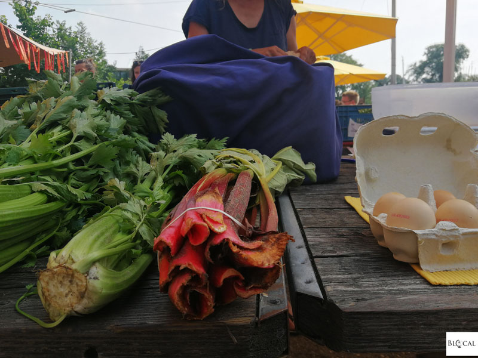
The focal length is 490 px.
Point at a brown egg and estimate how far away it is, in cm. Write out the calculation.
Position in the image: (411, 215)
Edges: (388, 213), (434, 216)
Apparent size = √((434 − 388)² + (216 − 213)²) = 46 px
True size ≈ 5.4 cm
Depth = focal length × true size / apparent size = 490 × 5.4 / 46 = 57.5 cm
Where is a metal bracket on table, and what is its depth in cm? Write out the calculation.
Position in the image: (297, 253)
Edges: (282, 194), (310, 295)
Apparent size = √((310 − 282)² + (295 − 194)²) = 105 px
True size ≈ 12.8 cm
Depth = focal length × true size / apparent size = 490 × 12.8 / 105 = 59.7 cm
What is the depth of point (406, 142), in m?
0.770
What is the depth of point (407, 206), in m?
0.578
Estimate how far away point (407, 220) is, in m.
0.567
